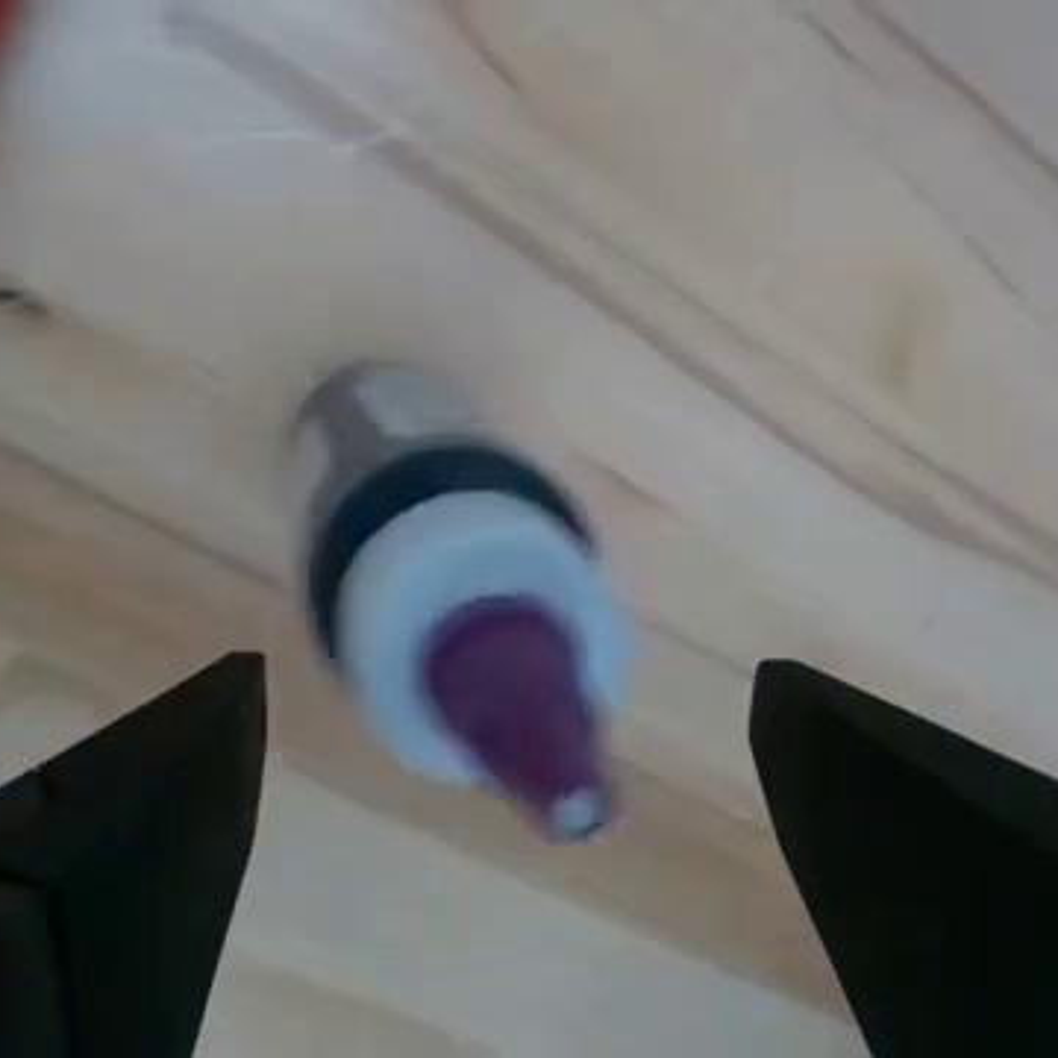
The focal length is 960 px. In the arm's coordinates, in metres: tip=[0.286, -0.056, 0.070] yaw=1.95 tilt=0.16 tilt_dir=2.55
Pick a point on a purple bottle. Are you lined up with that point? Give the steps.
Purple bottle: at (454, 601)
Spot straight below the gripper: (516, 693)
Gap right in the image ≈ -0.009 m
Gap up in the image ≈ 0.017 m
Image right, in the arm's axes = (cos(yaw), sin(yaw)) = (cos(1.95), sin(1.95)) = (-0.370, 0.929)
Image up, in the arm's axes = (-sin(yaw), cos(yaw)) = (-0.929, -0.370)
Move = gap right * image right + gap up * image up = -0.009 * (-0.370, 0.929) + 0.017 * (-0.929, -0.370) = (-0.012, -0.015) m
Goal = tip + move = (0.286, -0.056) + (-0.012, -0.015) = (0.274, -0.071) m
Length of the move = sqrt((-0.012)^2 + (-0.015)^2) = 0.019 m
Lined up (within 0.02 m)? 0.019 < 0.02, so yes
